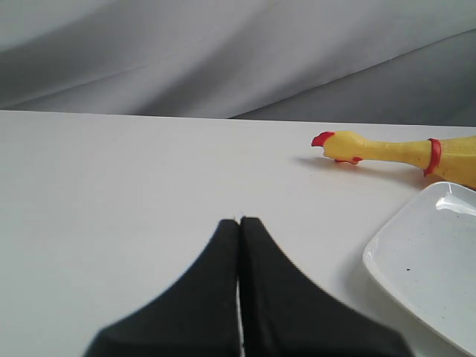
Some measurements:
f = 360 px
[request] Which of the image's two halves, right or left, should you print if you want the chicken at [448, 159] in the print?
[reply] Right.
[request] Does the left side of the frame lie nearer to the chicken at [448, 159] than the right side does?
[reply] No.
